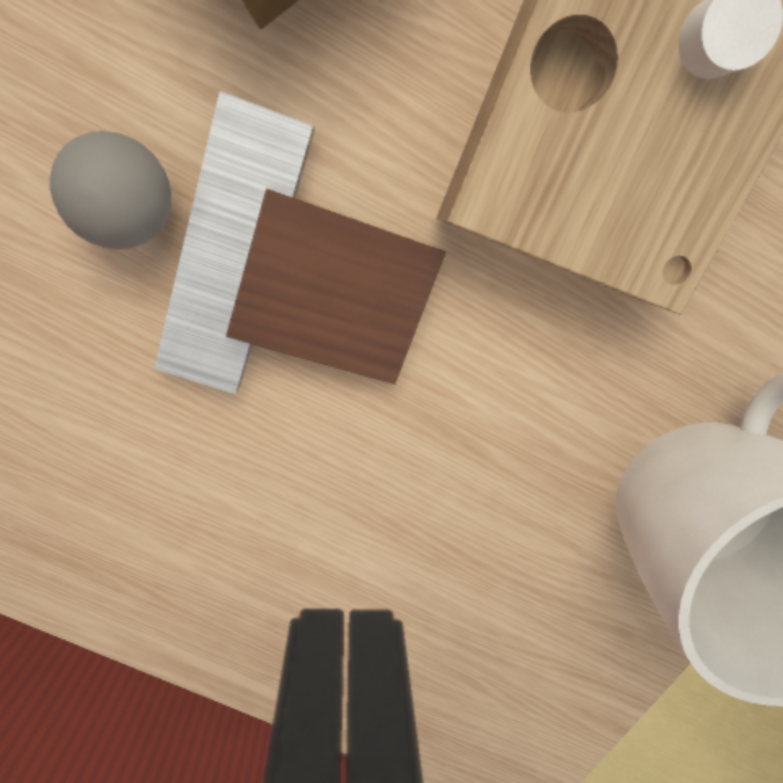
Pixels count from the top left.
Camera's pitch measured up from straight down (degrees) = 19
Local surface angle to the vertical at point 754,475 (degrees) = 4
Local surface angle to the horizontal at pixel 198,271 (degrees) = 0
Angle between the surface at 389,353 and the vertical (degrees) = 81
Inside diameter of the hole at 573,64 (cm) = 2.9
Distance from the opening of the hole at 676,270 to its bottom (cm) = 0.5
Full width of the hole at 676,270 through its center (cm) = 1.1
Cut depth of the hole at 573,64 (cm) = 1.9
